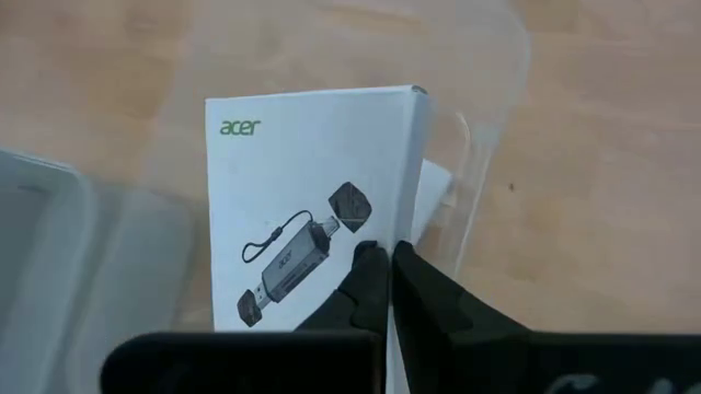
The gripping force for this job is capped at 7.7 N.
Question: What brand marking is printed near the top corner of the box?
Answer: Green "acer" lettering

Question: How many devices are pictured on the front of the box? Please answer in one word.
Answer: One

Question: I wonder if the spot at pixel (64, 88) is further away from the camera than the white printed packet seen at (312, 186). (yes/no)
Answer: yes

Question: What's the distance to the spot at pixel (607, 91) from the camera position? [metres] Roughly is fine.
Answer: roughly 0.19 m

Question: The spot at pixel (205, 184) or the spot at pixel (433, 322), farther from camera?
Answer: the spot at pixel (205, 184)

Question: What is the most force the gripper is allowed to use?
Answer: The gripper may use at most 7.7 N.

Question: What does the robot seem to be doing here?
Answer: It seems to be picking up or placing a boxed product with its gripper.

